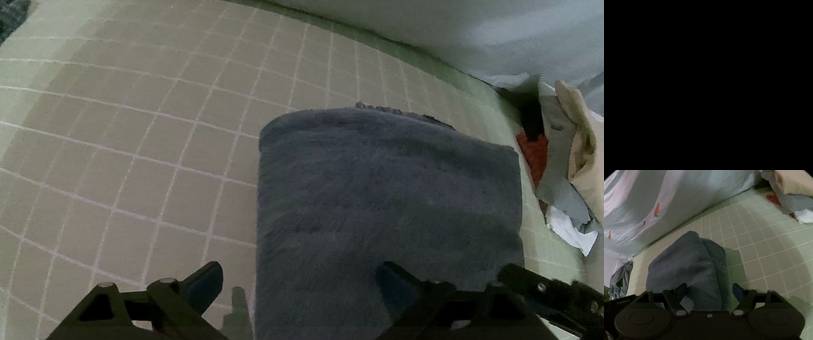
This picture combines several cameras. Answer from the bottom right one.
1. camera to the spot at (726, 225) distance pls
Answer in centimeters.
29.8 cm
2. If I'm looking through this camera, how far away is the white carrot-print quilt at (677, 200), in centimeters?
32.1 cm
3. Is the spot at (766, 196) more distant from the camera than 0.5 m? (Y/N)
N
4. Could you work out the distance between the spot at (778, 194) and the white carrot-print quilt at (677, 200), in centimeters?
36.5 cm
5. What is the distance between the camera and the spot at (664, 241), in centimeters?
45.2 cm
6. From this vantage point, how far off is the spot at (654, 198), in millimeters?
300 mm
